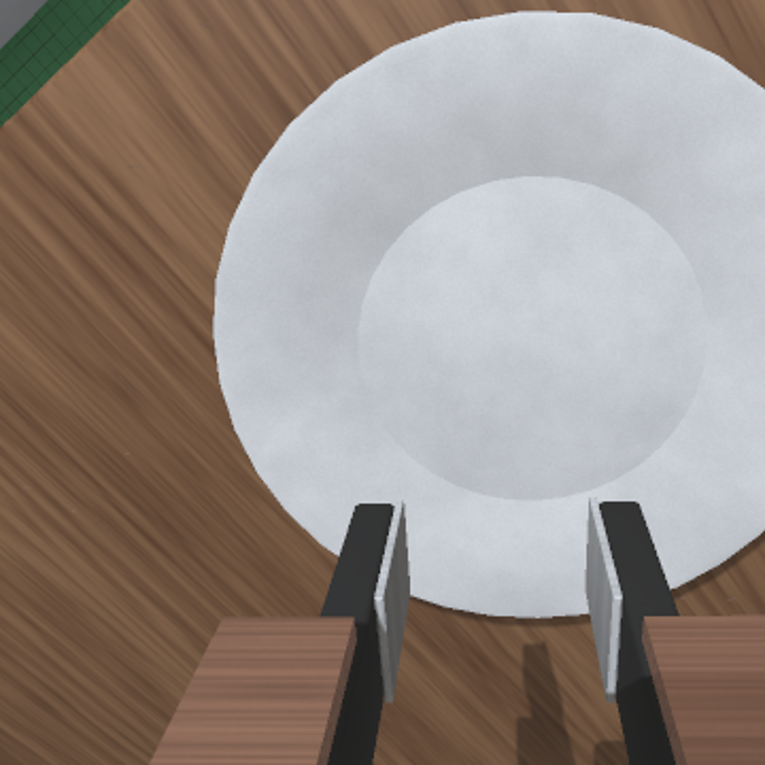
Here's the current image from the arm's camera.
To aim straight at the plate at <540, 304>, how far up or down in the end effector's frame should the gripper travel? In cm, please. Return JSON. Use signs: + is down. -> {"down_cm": -0.7}
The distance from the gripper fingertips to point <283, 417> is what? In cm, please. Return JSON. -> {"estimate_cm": 15.0}
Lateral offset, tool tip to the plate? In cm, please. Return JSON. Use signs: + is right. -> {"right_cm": 1.6}
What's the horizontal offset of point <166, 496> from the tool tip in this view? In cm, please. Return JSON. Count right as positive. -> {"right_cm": -13.4}
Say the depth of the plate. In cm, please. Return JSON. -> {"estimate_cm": 24.7}
